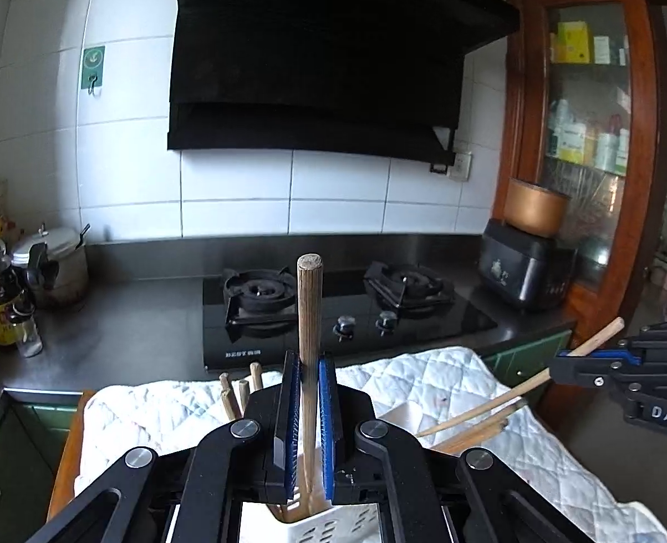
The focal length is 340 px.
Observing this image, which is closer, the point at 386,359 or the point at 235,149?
the point at 386,359

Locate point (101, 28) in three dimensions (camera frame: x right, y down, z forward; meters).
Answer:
(-0.658, -0.717, 0.627)

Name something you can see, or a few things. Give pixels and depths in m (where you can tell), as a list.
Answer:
- caddy (330, 532): 0.250 m
- black cooker (524, 271): 0.918 m
- wooden cabinet (585, 110)
- wooden chopstick (309, 316): 0.110 m
- dark range hood (319, 55): 0.804 m

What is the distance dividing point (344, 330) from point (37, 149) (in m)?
1.041

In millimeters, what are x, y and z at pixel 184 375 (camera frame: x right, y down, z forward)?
(-280, 196, 582)

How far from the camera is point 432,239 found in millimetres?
1247

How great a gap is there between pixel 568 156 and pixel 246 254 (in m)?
1.208

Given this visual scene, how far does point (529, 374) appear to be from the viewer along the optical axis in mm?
920

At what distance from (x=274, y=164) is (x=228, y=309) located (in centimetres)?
47.2

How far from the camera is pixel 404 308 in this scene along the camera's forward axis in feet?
3.030

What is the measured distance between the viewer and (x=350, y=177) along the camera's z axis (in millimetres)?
1078

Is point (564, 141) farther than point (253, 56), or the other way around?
point (564, 141)

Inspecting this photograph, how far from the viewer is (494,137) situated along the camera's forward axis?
3.957ft

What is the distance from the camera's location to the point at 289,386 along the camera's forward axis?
0.324 ft

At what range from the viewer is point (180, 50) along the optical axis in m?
0.680

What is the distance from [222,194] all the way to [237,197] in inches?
1.90

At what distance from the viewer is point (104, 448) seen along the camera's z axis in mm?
362

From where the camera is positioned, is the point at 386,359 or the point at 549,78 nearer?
the point at 386,359
